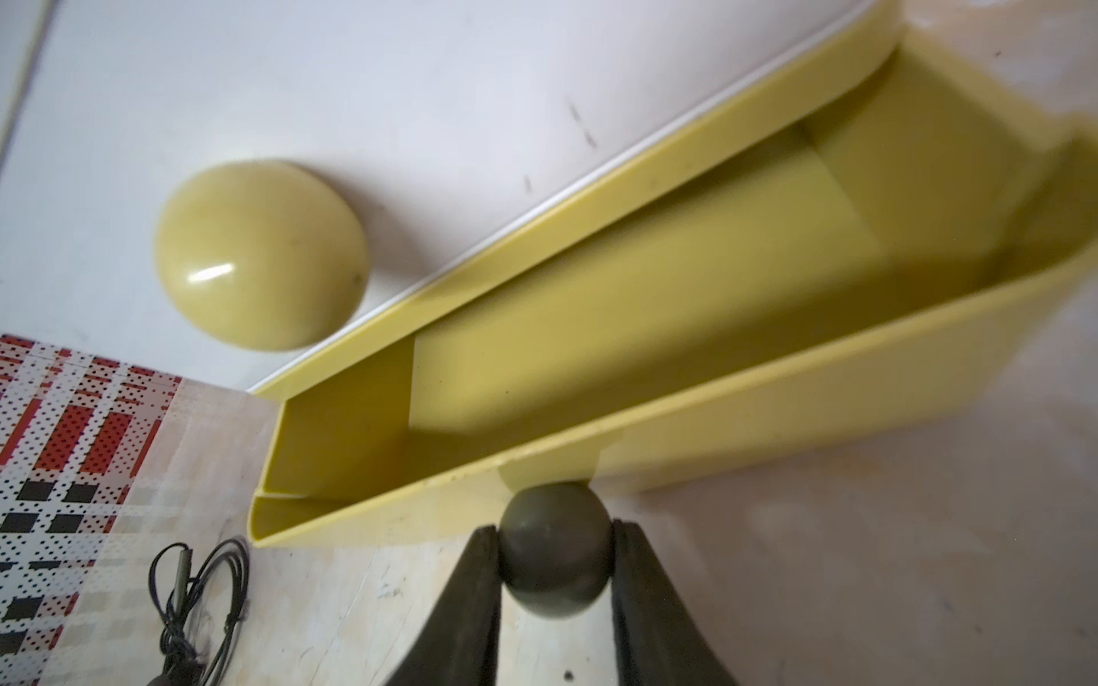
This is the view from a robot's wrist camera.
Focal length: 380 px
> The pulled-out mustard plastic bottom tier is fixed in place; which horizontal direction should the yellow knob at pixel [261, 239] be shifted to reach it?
Right
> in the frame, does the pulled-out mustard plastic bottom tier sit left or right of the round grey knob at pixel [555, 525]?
Right
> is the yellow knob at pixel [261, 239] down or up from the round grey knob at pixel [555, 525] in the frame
Up
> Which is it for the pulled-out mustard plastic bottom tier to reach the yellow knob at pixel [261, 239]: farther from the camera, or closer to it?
Closer
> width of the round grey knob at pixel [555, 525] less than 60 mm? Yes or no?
Yes
